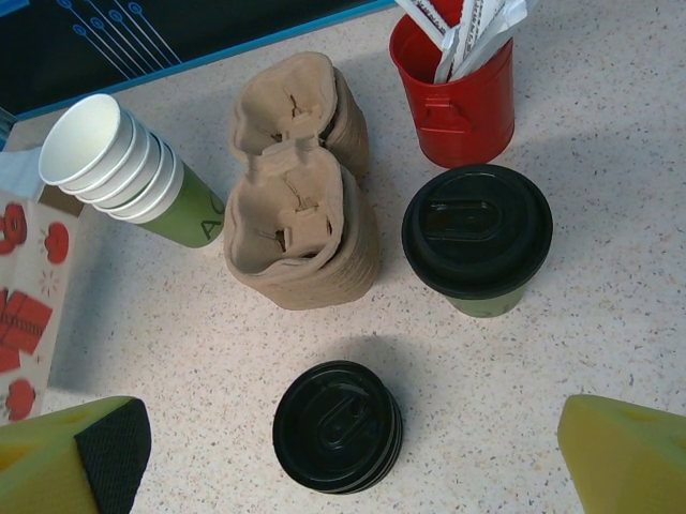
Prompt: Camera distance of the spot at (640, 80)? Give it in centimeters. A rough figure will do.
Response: 37 cm

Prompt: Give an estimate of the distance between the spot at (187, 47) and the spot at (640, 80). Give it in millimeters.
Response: 598 mm

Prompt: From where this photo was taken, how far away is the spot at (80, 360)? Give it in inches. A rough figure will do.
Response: 19 in

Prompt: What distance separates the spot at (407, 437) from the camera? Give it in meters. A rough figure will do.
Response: 0.33 m

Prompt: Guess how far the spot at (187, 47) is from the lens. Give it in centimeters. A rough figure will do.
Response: 64 cm

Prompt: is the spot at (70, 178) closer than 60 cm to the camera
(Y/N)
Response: Y

